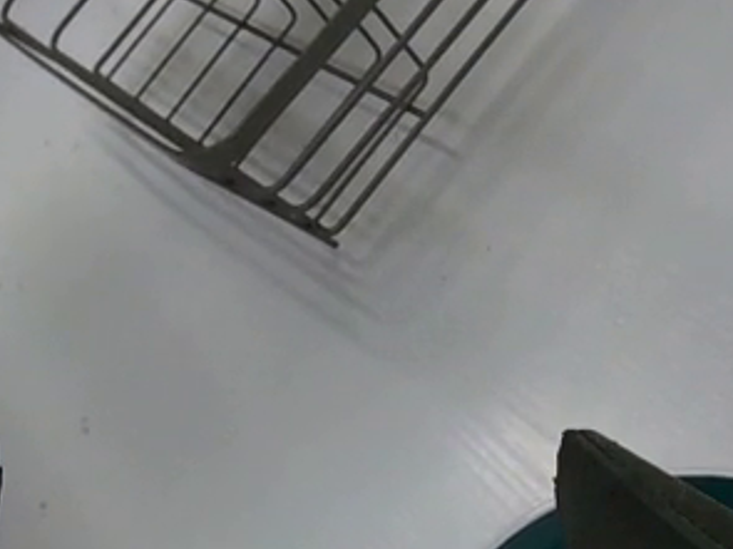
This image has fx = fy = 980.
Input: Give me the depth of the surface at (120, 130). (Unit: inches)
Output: 20.7
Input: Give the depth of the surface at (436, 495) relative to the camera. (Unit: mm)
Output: 348
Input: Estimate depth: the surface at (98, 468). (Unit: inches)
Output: 16.6
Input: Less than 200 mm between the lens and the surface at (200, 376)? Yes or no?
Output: no
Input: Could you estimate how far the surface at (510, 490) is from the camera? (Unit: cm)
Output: 33.7
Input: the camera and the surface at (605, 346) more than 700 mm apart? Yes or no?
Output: no
